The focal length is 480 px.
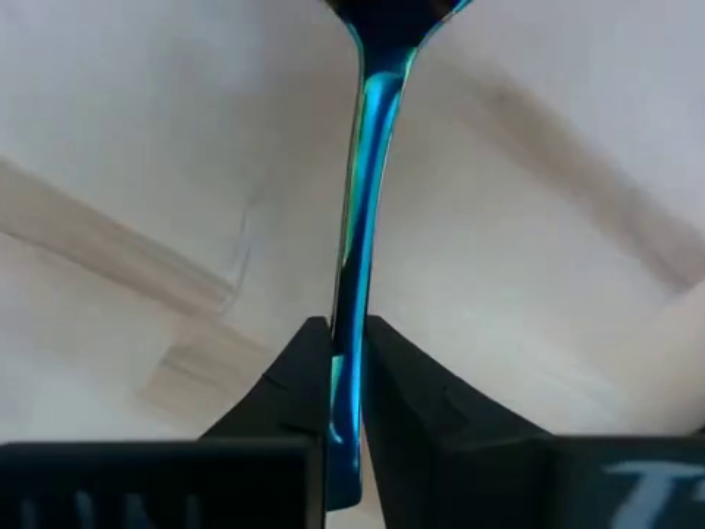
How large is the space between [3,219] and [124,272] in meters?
0.031

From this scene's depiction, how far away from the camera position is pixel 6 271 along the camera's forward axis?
116mm

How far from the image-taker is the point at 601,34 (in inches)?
3.98

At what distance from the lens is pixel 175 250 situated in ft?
0.384

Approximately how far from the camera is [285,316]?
12.9 cm

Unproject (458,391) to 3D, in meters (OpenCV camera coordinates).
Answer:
(0.016, 0.019, 0.073)

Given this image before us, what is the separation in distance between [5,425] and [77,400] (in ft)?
0.091

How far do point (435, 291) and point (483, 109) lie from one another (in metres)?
0.047

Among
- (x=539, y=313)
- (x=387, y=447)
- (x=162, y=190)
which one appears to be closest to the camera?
(x=387, y=447)

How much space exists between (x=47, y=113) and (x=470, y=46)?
0.300 feet

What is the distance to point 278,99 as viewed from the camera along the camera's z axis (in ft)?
0.334

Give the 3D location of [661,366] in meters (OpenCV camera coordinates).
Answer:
(0.089, 0.030, 0.147)

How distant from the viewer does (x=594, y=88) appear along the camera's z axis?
0.349ft

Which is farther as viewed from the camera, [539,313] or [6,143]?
[539,313]

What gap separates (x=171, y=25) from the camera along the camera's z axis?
0.093 meters

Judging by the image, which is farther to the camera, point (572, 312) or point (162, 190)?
point (572, 312)

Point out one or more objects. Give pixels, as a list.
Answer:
- iridescent spoon [366,162]

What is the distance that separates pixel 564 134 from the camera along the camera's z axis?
0.111 meters
